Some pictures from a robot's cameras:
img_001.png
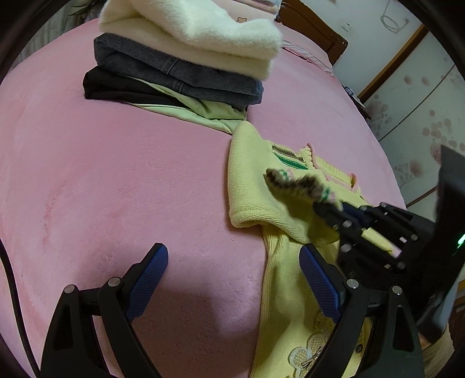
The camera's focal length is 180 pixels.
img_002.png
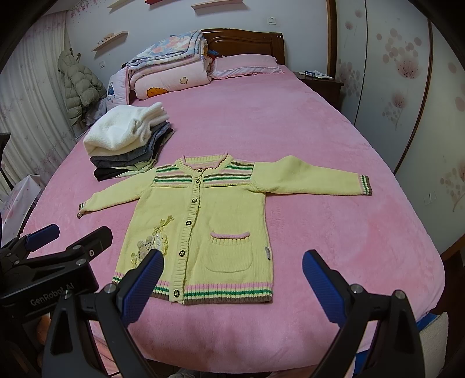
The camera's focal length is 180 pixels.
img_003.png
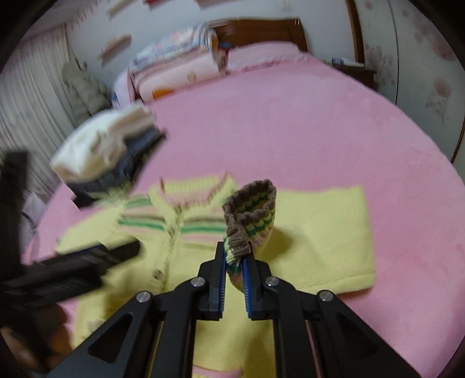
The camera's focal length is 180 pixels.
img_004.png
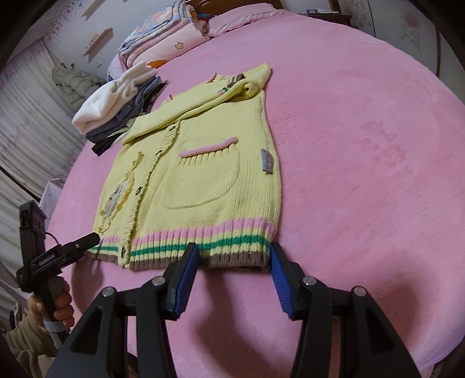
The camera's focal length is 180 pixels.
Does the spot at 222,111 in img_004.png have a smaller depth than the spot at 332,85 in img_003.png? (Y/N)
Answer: Y.
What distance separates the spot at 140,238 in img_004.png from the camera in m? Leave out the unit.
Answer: 0.157
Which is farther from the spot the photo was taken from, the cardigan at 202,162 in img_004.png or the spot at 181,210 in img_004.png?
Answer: cardigan at 202,162 in img_004.png
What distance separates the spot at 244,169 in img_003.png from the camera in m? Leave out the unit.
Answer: 0.306
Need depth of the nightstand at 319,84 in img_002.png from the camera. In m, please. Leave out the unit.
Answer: 1.253
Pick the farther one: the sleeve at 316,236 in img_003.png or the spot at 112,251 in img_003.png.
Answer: sleeve at 316,236 in img_003.png
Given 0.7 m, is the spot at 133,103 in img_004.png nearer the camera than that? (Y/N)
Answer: Y.
